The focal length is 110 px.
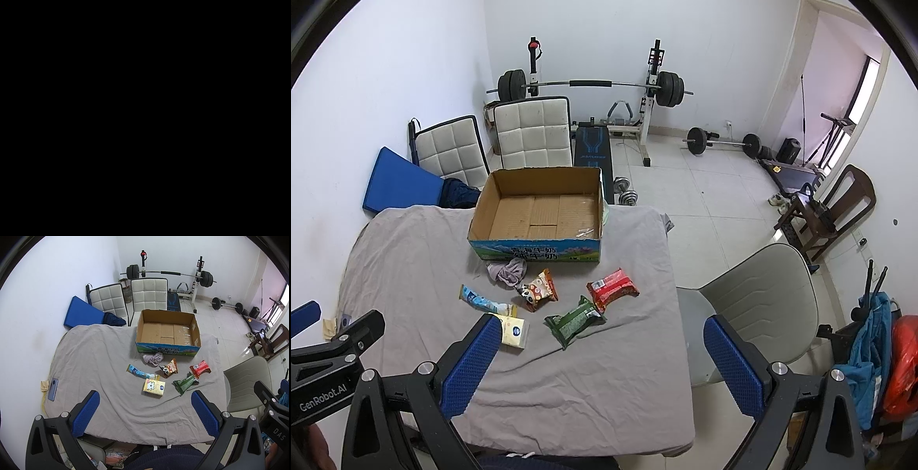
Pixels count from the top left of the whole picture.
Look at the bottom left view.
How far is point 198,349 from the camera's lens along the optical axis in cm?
50.0

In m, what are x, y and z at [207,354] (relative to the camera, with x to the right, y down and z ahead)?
(0.365, -0.025, 0.575)

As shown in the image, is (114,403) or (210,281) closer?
(114,403)

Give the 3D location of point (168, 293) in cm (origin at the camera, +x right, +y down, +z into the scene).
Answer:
(43.6, -121.4, 177.7)

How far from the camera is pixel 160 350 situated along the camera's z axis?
21.67 inches

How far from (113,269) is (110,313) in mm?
1017

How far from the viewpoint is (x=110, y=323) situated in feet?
3.426

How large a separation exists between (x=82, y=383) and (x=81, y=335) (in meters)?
0.349

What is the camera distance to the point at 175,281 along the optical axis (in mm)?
1704

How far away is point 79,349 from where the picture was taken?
61.7cm

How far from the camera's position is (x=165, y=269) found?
1.519m

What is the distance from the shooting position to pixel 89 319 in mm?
888

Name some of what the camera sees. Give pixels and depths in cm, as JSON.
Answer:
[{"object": "crumpled pinkish cloth", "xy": [152, 357], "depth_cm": 55.4}, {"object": "yellow tissue pack", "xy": [154, 386], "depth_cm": 48.3}, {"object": "phone", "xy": [53, 389], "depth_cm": 49.3}, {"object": "green packet", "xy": [185, 385], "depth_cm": 49.2}, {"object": "empty cardboard box", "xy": [168, 331], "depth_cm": 66.1}, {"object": "red packet", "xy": [200, 369], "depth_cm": 52.5}]

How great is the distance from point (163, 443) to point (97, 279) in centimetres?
162.8

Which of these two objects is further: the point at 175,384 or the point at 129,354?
the point at 129,354

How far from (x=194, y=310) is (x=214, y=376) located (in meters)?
1.678

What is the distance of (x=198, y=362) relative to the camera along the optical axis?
1.811ft

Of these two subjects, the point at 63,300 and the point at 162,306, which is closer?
the point at 63,300
